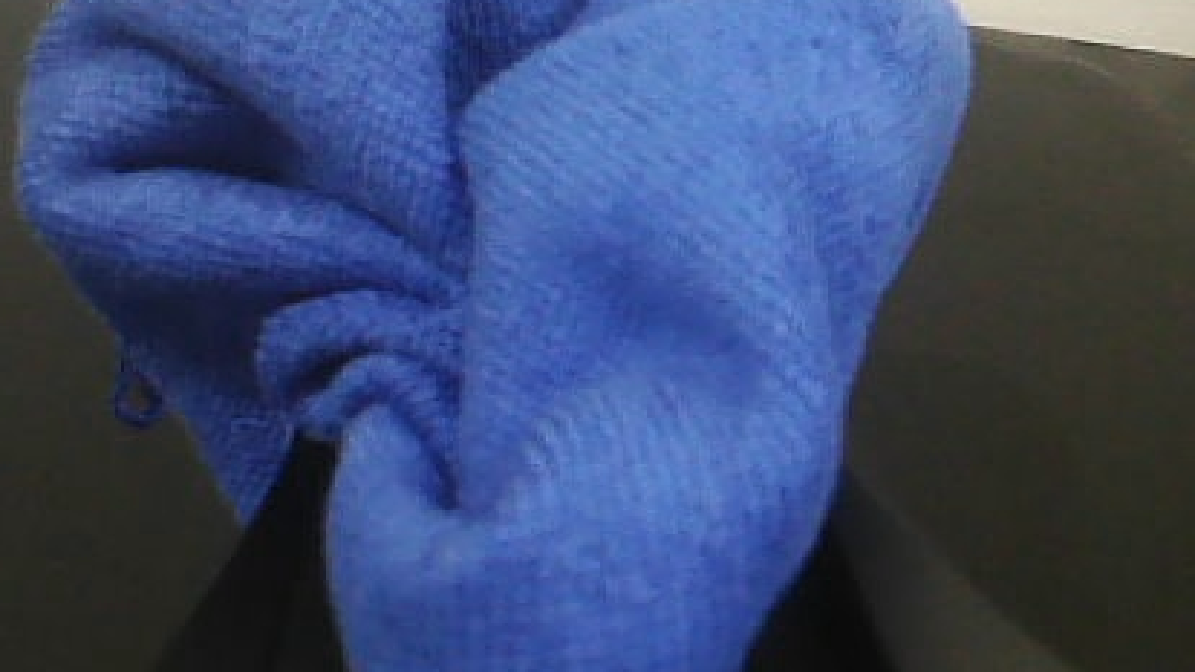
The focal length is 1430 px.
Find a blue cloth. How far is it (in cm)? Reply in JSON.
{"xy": [474, 203], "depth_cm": 9.9}
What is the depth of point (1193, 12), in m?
0.880
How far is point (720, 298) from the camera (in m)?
0.089
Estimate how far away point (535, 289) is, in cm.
9.2
